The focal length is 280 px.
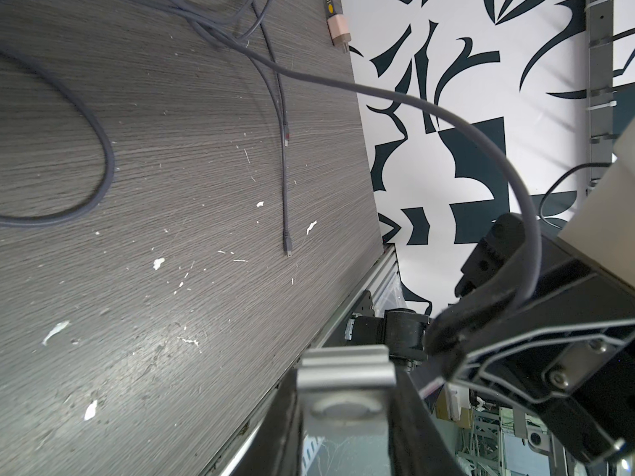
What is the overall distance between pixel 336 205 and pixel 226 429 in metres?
0.361

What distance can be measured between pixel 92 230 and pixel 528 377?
0.938ft

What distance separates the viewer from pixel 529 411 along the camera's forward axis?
0.124 m

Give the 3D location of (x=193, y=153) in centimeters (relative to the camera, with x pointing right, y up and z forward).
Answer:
(-12.3, 8.1, 29.4)

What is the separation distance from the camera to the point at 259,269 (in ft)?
1.192

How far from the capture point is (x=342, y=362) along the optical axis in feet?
0.254

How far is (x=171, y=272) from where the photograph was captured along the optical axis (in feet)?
0.891

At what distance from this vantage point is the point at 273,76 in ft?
1.320

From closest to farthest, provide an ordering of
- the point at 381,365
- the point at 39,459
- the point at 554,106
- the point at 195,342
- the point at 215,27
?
1. the point at 381,365
2. the point at 39,459
3. the point at 195,342
4. the point at 215,27
5. the point at 554,106

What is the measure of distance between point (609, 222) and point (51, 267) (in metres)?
0.314

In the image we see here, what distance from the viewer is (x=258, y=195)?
14.47 inches

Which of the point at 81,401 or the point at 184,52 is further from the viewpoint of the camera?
the point at 184,52

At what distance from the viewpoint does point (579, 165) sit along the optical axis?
20.10 inches

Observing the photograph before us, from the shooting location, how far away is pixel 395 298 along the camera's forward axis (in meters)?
0.758

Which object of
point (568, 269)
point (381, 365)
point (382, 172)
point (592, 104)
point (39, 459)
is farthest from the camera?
point (382, 172)

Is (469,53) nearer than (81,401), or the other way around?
(81,401)

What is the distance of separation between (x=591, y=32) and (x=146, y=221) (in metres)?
0.722

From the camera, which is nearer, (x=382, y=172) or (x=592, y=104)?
(x=592, y=104)

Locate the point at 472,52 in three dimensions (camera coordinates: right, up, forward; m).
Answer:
(0.326, 0.363, 0.551)

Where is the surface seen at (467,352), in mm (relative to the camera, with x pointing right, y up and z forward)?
(52, -37, 94)

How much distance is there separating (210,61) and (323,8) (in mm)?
345

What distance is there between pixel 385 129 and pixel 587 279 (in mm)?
664

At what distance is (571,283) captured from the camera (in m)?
0.098
